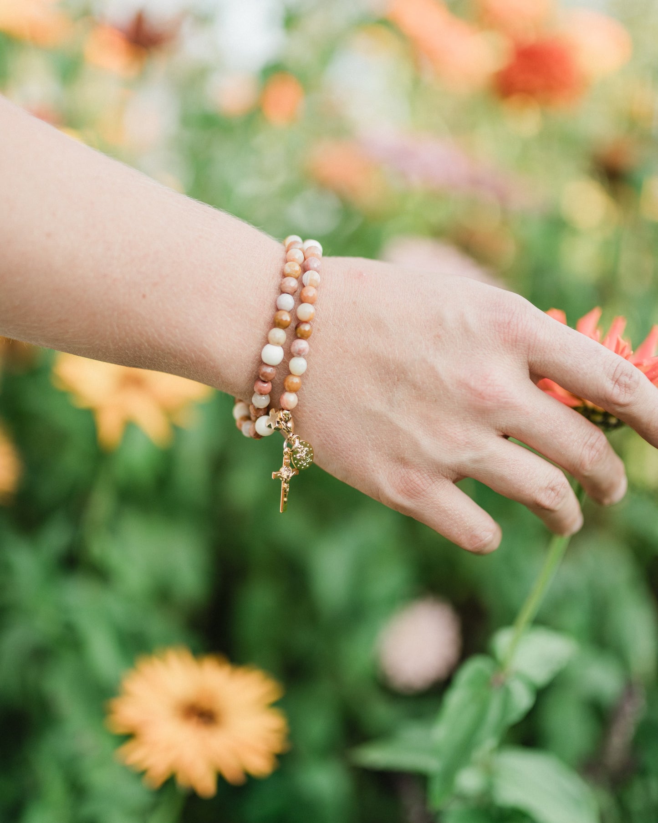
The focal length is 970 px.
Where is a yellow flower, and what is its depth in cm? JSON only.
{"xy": [198, 721], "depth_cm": 37.6}
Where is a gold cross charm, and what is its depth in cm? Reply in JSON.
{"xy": [284, 477], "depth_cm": 29.2}
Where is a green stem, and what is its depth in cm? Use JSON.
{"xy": [538, 590], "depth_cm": 30.3}
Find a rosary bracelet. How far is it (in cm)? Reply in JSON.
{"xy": [297, 365], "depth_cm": 27.4}
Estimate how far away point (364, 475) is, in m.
0.281
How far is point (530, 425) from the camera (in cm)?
26.7
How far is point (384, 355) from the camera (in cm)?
27.2
